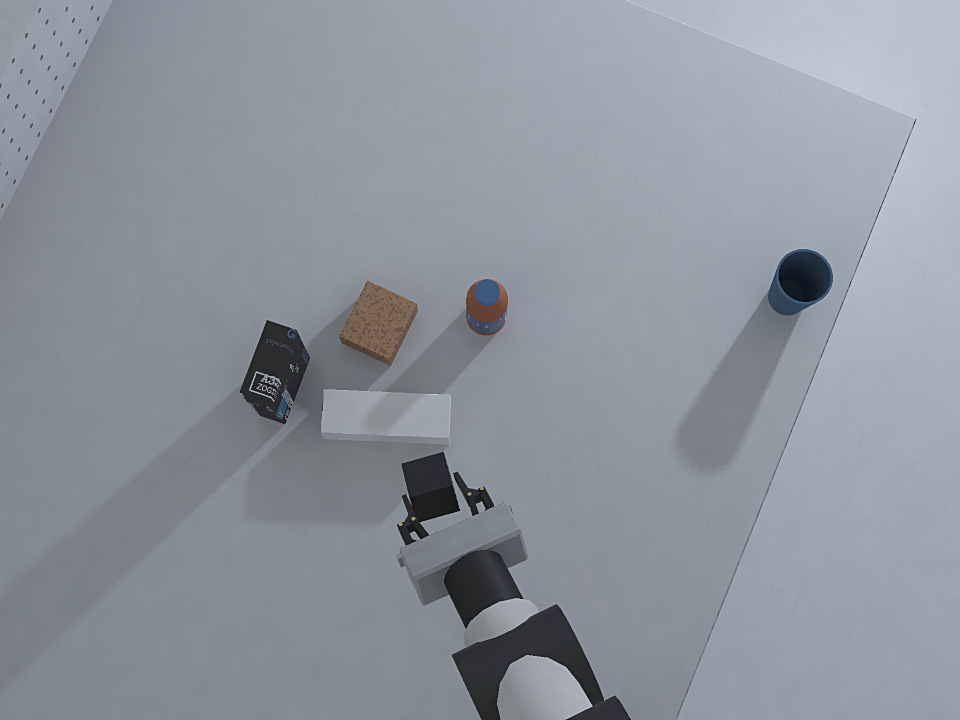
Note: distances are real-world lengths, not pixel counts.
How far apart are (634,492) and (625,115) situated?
1.614 ft

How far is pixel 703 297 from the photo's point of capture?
202.5cm

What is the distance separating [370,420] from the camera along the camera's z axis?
1.935m

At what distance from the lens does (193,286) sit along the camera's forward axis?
6.633 ft

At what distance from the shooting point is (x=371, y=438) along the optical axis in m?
1.961

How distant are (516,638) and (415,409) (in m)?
0.444

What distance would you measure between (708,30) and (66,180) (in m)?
1.425

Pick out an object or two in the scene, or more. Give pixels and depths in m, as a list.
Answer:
- box [378,323]: 1.970 m
- block [386,416]: 1.936 m

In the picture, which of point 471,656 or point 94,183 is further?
point 94,183

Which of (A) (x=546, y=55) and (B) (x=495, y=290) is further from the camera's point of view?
(A) (x=546, y=55)

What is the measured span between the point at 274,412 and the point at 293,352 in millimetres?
82

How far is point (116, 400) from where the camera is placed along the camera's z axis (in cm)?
199.3

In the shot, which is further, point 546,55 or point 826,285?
point 546,55

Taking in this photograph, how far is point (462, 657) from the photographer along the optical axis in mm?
1571

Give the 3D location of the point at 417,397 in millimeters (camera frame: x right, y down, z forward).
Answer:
(-76, 46, 1941)

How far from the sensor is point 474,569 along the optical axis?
1649 millimetres

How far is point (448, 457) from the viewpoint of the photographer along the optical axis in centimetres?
198.2

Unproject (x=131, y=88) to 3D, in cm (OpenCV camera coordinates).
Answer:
(-45.4, -35.4, 207.2)
